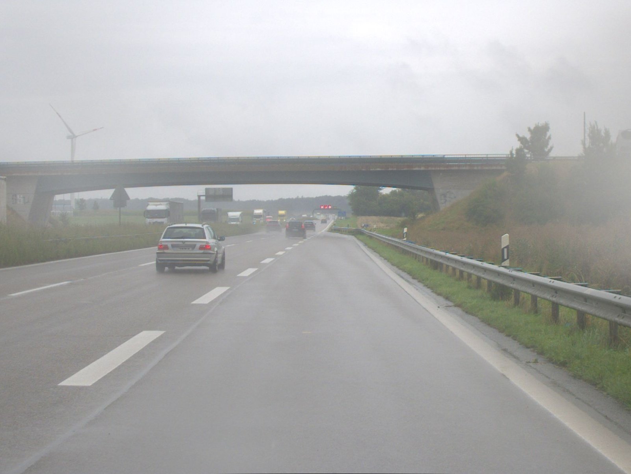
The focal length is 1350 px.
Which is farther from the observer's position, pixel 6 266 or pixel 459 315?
pixel 6 266

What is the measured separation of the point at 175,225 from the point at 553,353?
2263cm

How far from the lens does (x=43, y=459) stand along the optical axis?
8524mm

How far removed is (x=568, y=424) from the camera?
10419mm

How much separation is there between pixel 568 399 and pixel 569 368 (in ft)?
8.50

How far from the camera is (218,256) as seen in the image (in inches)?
1459

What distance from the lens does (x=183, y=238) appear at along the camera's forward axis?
37019mm

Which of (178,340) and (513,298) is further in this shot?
(513,298)

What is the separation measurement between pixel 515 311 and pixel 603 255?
12.0 meters

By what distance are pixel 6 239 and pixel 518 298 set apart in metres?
22.3

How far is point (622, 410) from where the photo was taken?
37.2 feet

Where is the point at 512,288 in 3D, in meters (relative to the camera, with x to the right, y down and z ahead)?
(3.73, 0.97, 25.51)

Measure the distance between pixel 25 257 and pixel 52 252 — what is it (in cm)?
422

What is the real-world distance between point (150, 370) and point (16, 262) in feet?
100

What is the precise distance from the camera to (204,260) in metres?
36.9

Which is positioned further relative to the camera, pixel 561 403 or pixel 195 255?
pixel 195 255

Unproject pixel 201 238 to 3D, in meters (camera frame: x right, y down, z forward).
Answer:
(-3.13, 0.05, 37.01)

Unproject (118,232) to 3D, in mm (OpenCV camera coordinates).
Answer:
(-9721, -246, 66730)

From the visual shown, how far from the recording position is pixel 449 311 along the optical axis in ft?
75.9

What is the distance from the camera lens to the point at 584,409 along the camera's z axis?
437 inches

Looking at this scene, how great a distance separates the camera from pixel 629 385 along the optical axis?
11.8 metres

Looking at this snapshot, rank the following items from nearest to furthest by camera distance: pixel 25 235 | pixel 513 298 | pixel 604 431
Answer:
1. pixel 604 431
2. pixel 513 298
3. pixel 25 235

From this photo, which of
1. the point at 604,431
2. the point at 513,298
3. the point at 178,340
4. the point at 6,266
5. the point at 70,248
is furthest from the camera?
the point at 70,248
